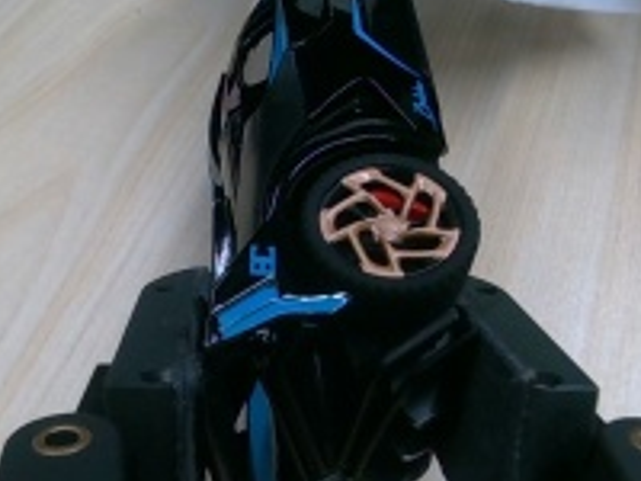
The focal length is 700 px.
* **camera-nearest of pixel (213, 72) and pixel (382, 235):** pixel (382, 235)
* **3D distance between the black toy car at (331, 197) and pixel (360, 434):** 2.8 centimetres
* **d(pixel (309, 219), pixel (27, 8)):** 18.6 centimetres
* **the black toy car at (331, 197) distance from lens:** 8.2 centimetres
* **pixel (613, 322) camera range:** 15.5 centimetres
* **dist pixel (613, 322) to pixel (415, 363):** 9.0 centimetres
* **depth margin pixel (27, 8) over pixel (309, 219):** 14.2 centimetres
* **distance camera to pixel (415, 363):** 8.1 centimetres
